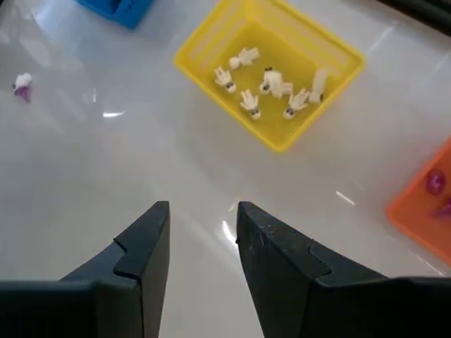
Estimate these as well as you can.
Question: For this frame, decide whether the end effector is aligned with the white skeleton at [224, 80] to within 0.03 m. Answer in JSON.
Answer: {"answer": false}

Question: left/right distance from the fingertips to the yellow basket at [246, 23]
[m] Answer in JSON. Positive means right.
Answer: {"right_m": 0.063}

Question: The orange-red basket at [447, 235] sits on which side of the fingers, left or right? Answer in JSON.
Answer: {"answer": "right"}

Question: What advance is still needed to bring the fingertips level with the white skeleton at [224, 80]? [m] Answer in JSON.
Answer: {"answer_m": 0.264}

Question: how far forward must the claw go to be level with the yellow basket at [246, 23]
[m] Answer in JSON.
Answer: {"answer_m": 0.286}

